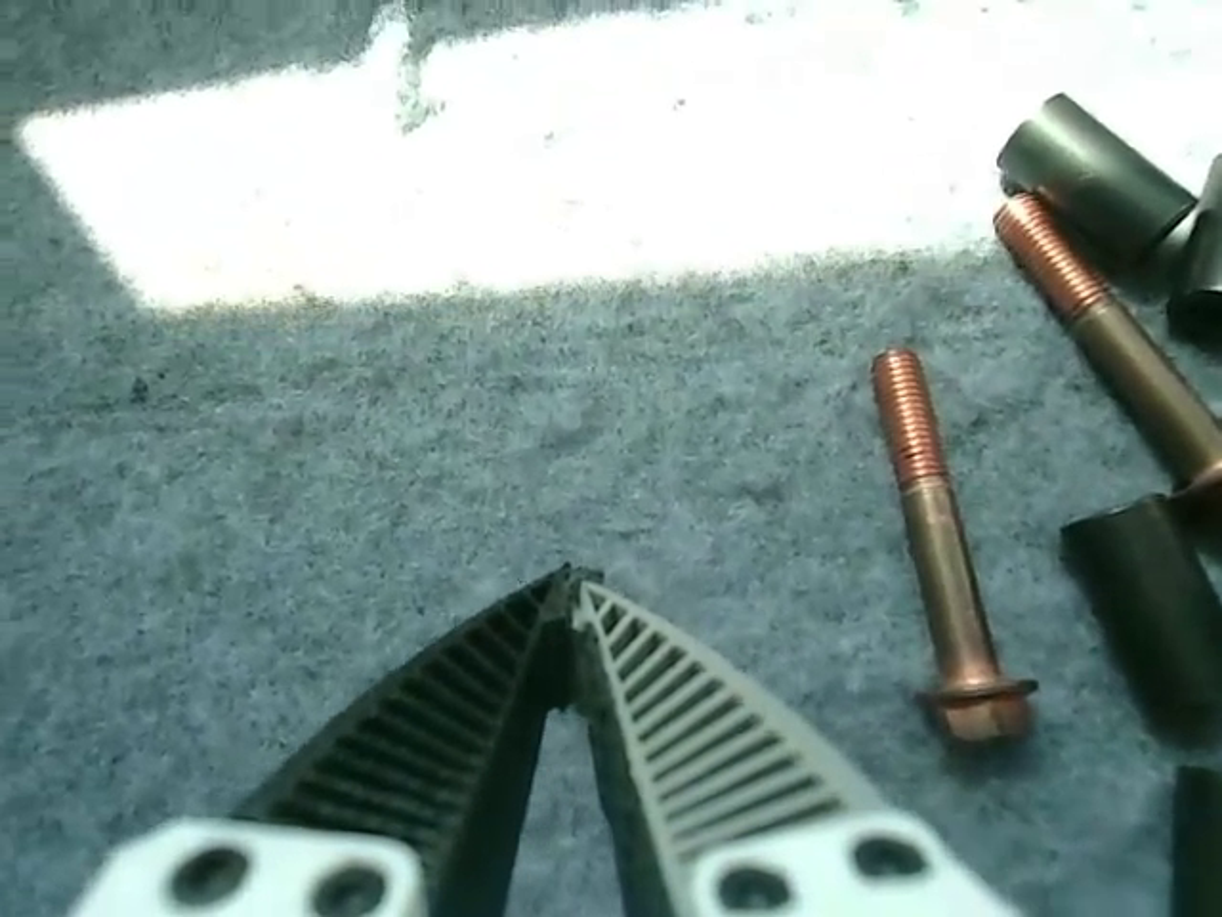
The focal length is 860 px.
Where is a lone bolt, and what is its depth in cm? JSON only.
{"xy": [946, 547], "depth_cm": 15.5}
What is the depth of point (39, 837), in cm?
17.8
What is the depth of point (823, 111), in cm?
19.4
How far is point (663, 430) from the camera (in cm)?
17.9
